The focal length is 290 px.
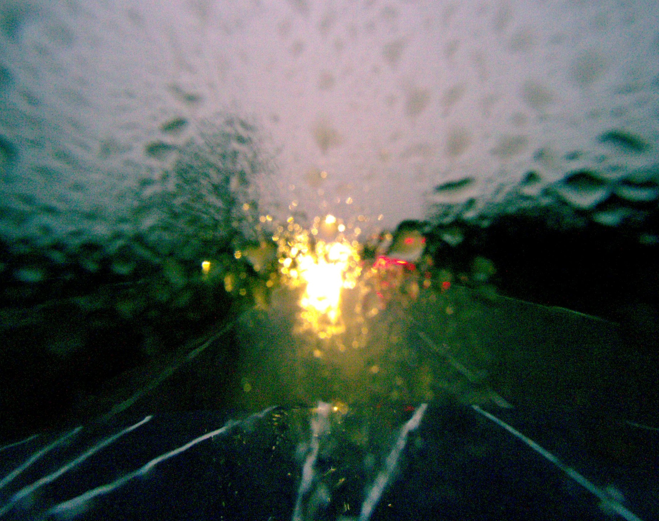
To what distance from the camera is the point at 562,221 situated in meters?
14.4

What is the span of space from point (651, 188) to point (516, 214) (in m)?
7.17

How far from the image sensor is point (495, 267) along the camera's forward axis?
16984 millimetres

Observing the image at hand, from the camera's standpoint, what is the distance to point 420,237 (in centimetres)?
3430

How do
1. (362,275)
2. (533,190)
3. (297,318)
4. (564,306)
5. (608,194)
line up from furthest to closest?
1. (362,275)
2. (533,190)
3. (608,194)
4. (564,306)
5. (297,318)

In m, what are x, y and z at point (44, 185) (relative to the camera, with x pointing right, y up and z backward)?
(-6.69, 1.75, -6.79)

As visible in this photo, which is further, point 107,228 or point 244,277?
point 244,277

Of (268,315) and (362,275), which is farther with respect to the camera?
(362,275)

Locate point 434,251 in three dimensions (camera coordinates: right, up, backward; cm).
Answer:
(1036, 89, -2931)

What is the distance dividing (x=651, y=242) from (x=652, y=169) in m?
2.48

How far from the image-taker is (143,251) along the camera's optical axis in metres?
10.2

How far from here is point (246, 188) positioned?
18.0 meters

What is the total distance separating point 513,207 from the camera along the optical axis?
16.9m

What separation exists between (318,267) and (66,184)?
60.2 feet

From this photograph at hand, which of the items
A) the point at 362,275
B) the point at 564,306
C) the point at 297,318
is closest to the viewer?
the point at 297,318

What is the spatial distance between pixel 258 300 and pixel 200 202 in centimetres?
833

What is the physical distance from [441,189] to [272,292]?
2091 cm

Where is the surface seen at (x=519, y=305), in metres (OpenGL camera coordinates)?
(5.54, -1.31, -8.66)

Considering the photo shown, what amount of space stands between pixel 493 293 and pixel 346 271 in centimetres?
1749

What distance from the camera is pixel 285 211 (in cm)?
7086

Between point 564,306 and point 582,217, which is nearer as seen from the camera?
point 564,306

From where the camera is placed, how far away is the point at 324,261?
24.8m

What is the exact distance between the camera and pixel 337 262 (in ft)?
85.6
